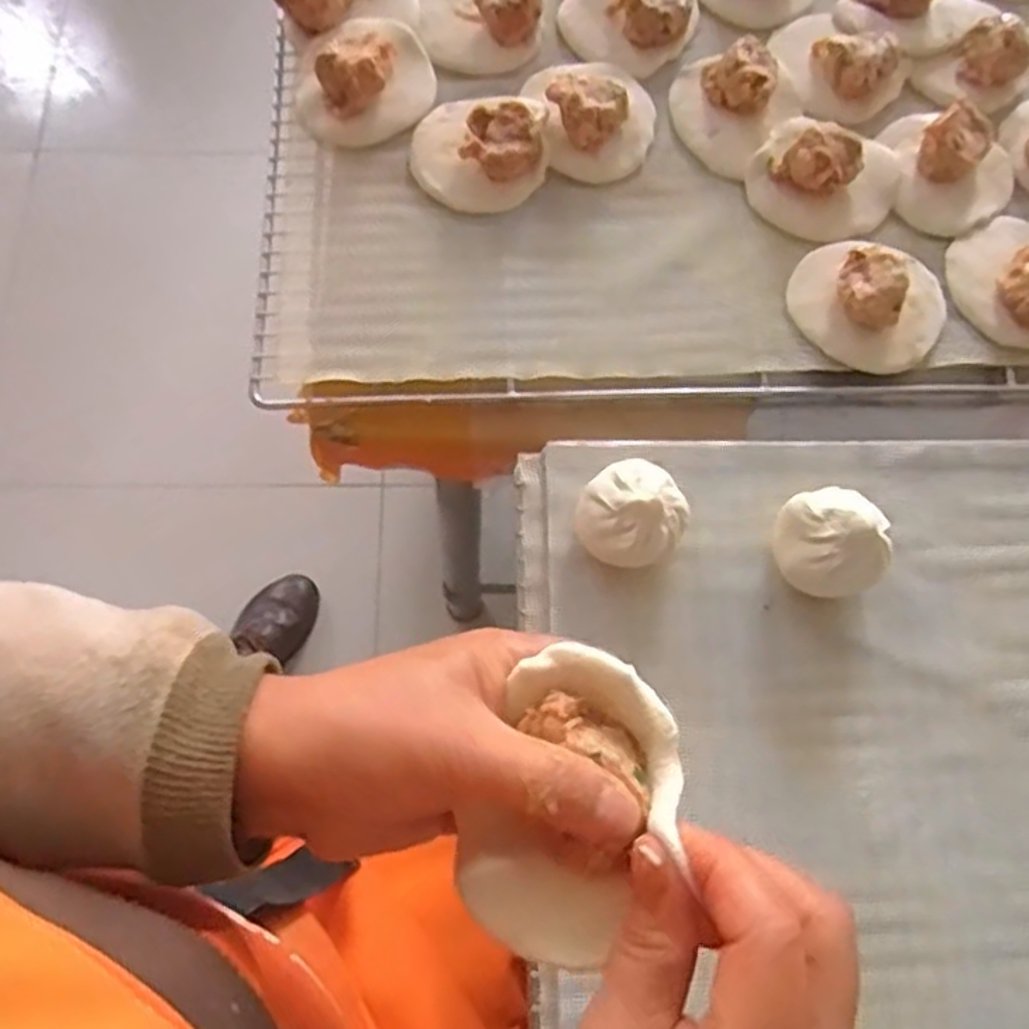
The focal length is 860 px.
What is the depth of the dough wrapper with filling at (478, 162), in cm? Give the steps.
Edges: (409, 155), (549, 155)
Physical size ≈ 8.6 cm
Apparent size = 549 − 409 = 140 px
Depth = focal length × physical size ÷ apparent size = 860 × 8.6 ÷ 140 = 52.8 cm
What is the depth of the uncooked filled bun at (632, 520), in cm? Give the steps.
Edges: (574, 513), (690, 513)
Physical size ≈ 5.8 cm
Apparent size = 690 − 574 = 116 px
Depth = focal length × physical size ÷ apparent size = 860 × 5.8 ÷ 116 = 43.0 cm
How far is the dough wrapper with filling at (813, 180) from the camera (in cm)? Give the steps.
Edges: (753, 154), (887, 216)
Physical size ≈ 9.1 cm
Apparent size = √((887 − 753)² + (216 − 154)²) = 148 px
Depth = focal length × physical size ÷ apparent size = 860 × 9.1 ÷ 148 = 52.9 cm
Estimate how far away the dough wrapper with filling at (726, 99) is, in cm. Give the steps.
Edges: (774, 56), (686, 148)
Physical size ≈ 8.0 cm
Apparent size = √((774 − 686)² + (148 − 56)²) = 127 px
Depth = focal length × physical size ÷ apparent size = 860 × 8.0 ÷ 127 = 54.2 cm
